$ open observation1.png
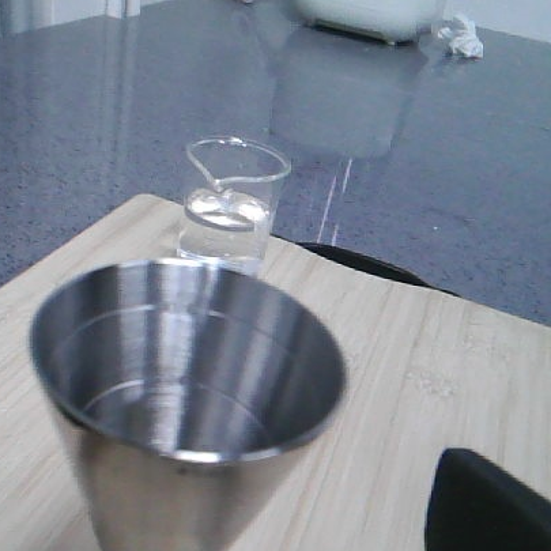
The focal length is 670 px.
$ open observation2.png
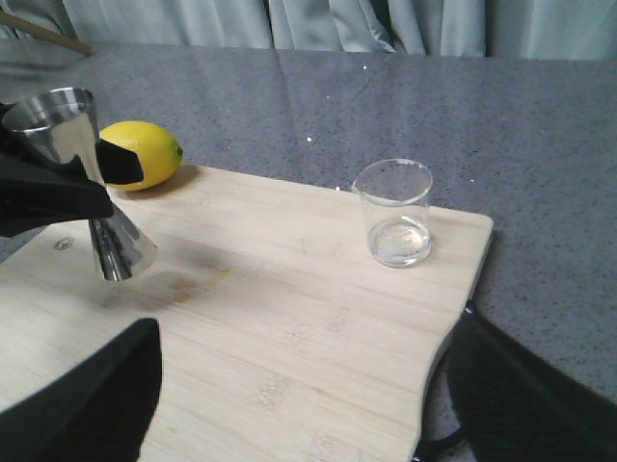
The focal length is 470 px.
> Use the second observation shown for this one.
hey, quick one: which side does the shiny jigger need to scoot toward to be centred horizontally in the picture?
right
